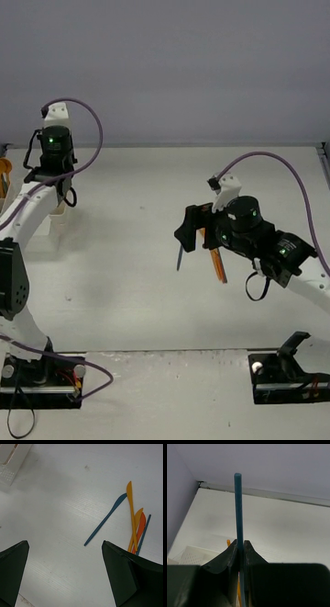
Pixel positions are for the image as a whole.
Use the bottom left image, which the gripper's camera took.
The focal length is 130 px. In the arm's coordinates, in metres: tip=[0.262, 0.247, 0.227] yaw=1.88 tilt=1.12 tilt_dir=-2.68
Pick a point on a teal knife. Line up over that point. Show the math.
Teal knife: pixel (104, 520)
Spot straight below the gripper: (91, 551)
Offset right in the image ≈ 0.041 m
Offset up in the image ≈ 0.081 m
Image right, in the arm's axes = (cos(yaw), sin(yaw)) = (cos(1.88), sin(1.88)) = (-0.304, 0.953)
Image up, in the arm's axes = (-sin(yaw), cos(yaw)) = (-0.953, -0.304)
Move = offset right × image right + offset up × image up = 0.041 × (-0.304, 0.953) + 0.081 × (-0.953, -0.304) = (-0.090, 0.014) m
Goal = tip + move = (0.262, 0.247) + (-0.090, 0.014) = (0.172, 0.261) m
Distance to move = √((-0.090)² + 0.014²) = 0.091 m
Lined up already (within 0.02 m)? 0.091 ≥ 0.02, so no
